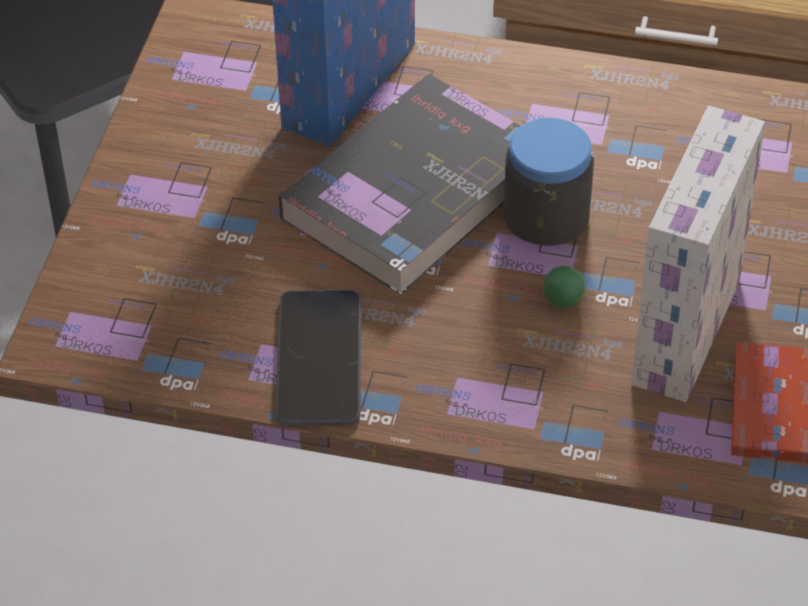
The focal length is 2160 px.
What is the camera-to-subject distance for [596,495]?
192.2cm

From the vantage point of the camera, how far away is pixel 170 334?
6.649 feet

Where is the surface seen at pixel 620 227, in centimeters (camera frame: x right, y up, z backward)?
(21.2, 7.4, -211.3)

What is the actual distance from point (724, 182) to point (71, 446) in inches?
57.07

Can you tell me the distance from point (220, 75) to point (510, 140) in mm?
370

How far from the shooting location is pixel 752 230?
2.11m

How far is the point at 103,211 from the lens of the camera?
2133 mm

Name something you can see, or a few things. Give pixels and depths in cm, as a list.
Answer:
- box (696, 252): 182.2 cm
- phone (319, 358): 199.5 cm

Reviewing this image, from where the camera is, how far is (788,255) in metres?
2.09

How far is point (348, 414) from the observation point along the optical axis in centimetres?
195.1

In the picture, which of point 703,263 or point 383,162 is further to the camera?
point 383,162

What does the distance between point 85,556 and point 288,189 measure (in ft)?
3.29

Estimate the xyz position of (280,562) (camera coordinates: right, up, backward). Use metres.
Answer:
(-0.167, -0.352, -2.928)

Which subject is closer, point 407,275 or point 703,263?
point 703,263

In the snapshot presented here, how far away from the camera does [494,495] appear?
9.839 ft

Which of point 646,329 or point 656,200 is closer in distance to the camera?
point 646,329

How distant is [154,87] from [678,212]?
2.170 feet

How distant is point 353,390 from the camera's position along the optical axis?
197.0cm
